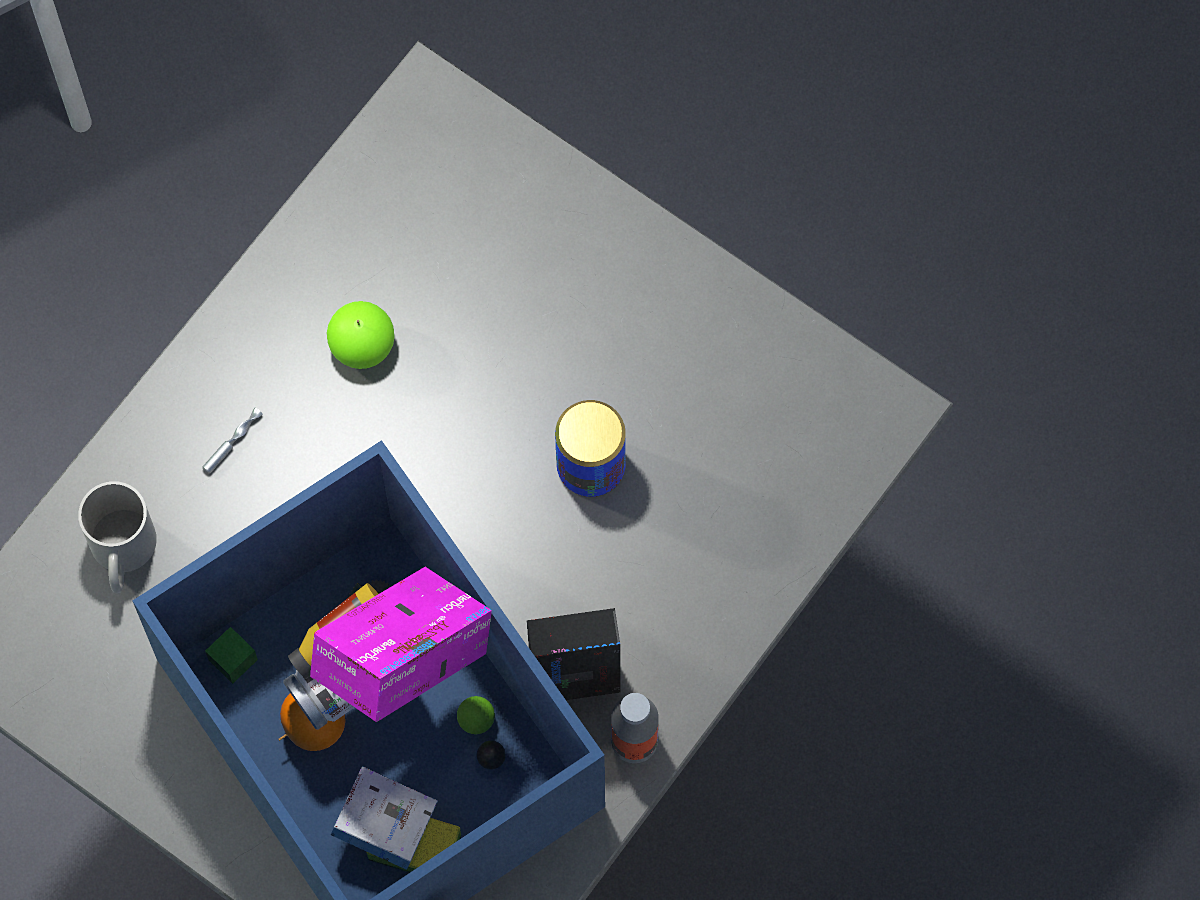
The estimated distance from the spot at pixel 263,628 to the bottle near 634,728 is 0.43 m.
The spot at pixel 149,810 and the box near 400,643 sit about 0.40 m from each other.
Looking through the camera, the box near 400,643 is about 3.83 m away.
